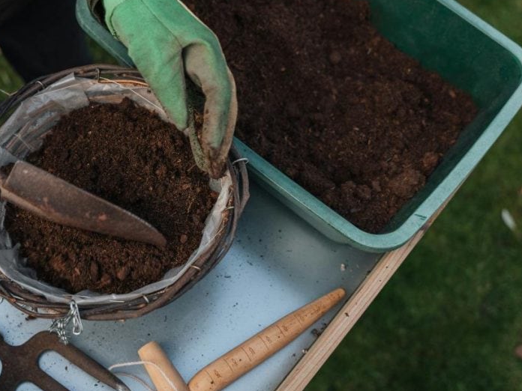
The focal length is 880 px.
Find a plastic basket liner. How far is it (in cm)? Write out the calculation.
Position in the image: (31, 141)
Edge pixels: (34, 94), (118, 299)
Size in the image = √((118 - 34)² + (299 - 94)²) = 222 px
Real size ≈ 23.6 cm
Distance = focal length · real size / size in the image = 880 · 23.6 / 222 = 93.5 cm
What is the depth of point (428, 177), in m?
0.996
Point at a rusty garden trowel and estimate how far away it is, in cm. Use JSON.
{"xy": [49, 196], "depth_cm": 83.6}
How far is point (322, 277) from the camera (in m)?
0.981
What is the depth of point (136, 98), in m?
0.950
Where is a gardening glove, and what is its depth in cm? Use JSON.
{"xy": [177, 61], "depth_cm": 83.4}
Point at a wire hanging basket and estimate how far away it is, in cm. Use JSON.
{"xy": [68, 304], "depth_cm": 83.4}
